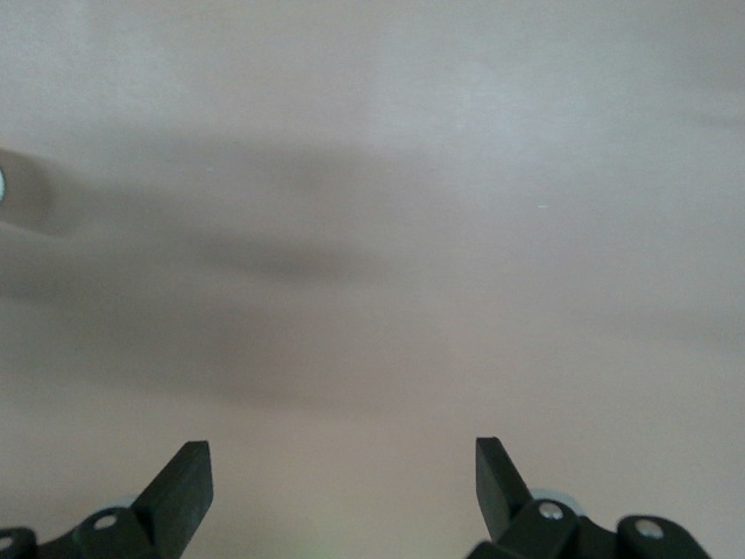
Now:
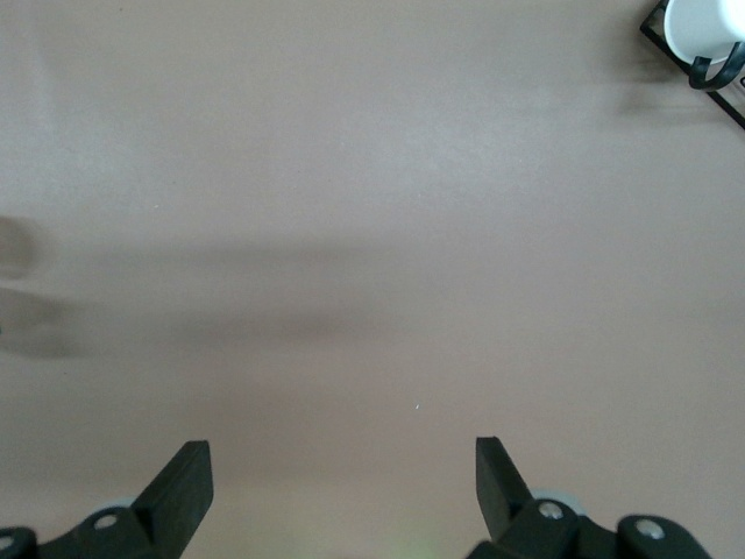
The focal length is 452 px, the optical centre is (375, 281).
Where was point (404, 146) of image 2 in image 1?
[535, 142]
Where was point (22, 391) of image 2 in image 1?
[26, 360]
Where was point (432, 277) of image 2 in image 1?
[532, 308]
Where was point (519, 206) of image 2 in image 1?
[661, 241]
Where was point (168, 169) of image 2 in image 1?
[226, 125]
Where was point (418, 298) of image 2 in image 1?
[509, 330]
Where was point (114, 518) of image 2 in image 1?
on the gripper
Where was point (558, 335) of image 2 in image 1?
[664, 396]
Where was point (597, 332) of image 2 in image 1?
[713, 400]
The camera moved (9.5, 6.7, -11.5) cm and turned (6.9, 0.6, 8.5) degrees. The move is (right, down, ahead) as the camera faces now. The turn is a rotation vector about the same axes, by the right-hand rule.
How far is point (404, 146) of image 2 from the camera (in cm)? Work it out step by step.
Same point in image 1: (535, 142)
Lens distortion: small
With the camera's turn undone = (535, 142) rotated by (-6.9, -0.6, -8.5) degrees = (507, 179)
Shift in x = 507 - 404 = 103 px
Pixels from centre = 507 - 375 = 132 px
Depth = (focal length * move right - pixels from centre * move ahead) / shift = (452 * 9.5 - 132 * (-11.5)) / 103 = (4294 - (-1518)) / 103 = 5812 / 103 = 56.4 cm
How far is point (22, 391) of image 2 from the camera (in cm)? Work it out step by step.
Same point in image 1: (26, 360)
Lens distortion: small
With the camera's turn undone = (26, 360) rotated by (-6.9, -0.6, -8.5) degrees = (26, 472)
Shift in y = 472 - 391 = 81 px
Pixels from centre = 472 - 281 = 191 px
Depth = (focal length * move down - pixels from centre * move ahead) / shift = (452 * 6.7 - 191 * (-11.5)) / 81 = (3028.4 - (-2196.5)) / 81 = 5224.9 / 81 = 64.5 cm
